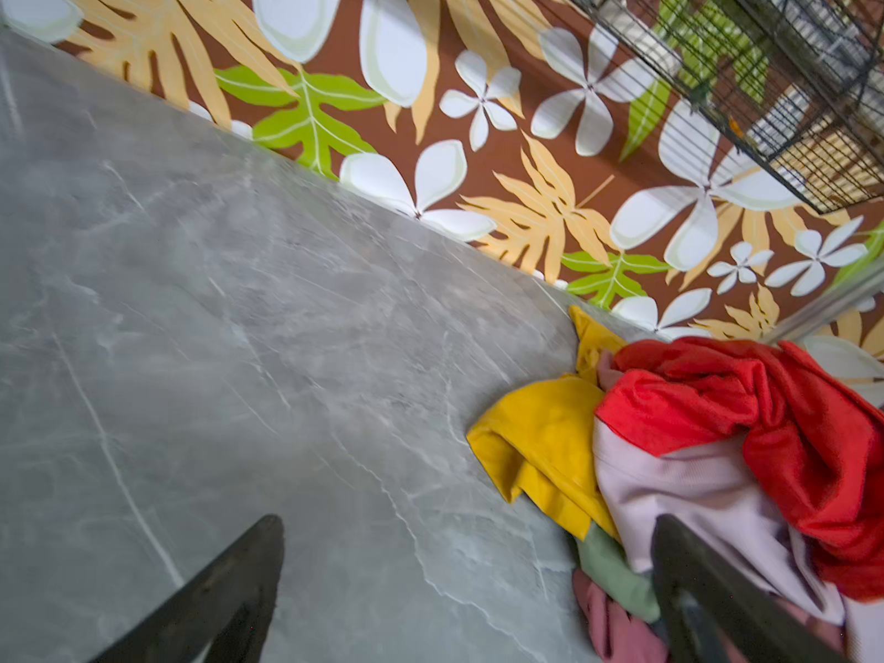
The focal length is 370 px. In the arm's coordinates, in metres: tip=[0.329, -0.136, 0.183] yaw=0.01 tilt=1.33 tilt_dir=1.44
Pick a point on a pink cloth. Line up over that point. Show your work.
Pink cloth: at (625, 641)
Spot straight below the gripper: (301, 657)
Offset right in the image ~ 0.209 m
Offset up in the image ~ 0.017 m
Image right, in the arm's axes = (cos(yaw), sin(yaw)) = (cos(0.01), sin(0.01)) = (1.000, 0.010)
Image up, in the arm's axes = (-sin(yaw), cos(yaw)) = (-0.010, 1.000)
Move = offset right * image right + offset up * image up = 0.209 * (1.000, 0.010) + 0.017 * (-0.010, 1.000) = (0.209, 0.019) m
New position = tip + move = (0.329, -0.136) + (0.209, 0.019) = (0.538, -0.117) m
Distance to move = sqrt(0.209**2 + 0.019**2) = 0.210 m
Lined up before moving (within 0.02 m)? 0.210 >= 0.02, so no
